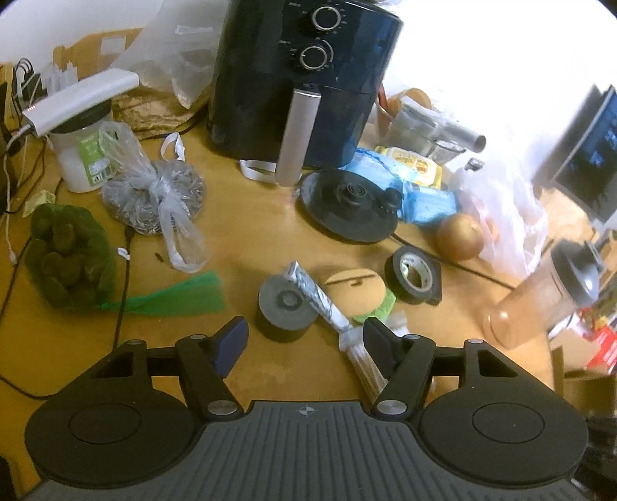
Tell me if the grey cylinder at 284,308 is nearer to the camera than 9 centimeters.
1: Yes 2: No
2

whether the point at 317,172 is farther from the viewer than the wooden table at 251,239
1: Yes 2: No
1

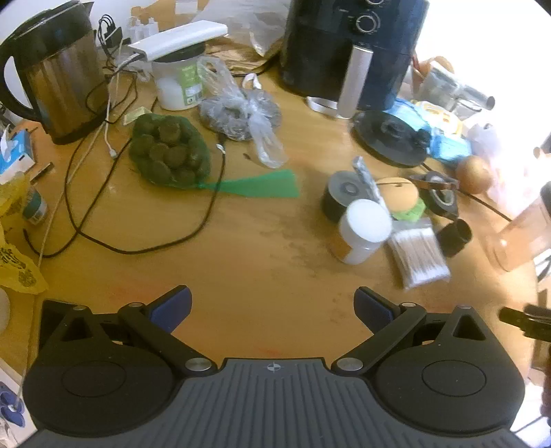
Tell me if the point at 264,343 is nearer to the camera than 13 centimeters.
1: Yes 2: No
2

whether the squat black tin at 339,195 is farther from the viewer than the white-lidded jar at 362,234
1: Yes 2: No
1

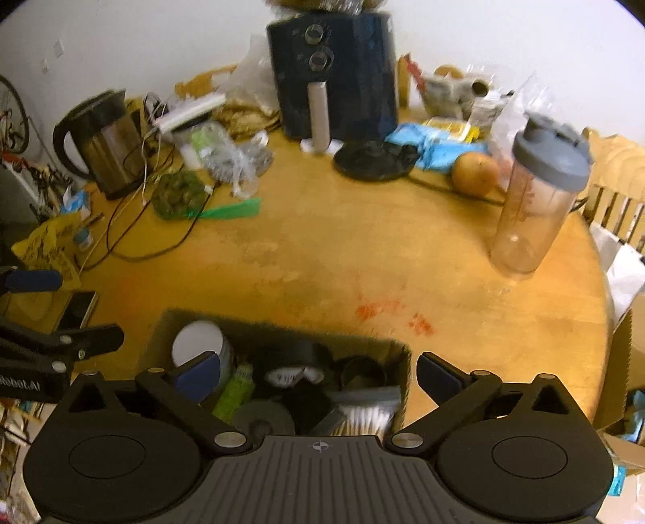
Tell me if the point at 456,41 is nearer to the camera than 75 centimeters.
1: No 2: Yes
2

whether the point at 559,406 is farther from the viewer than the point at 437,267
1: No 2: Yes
1

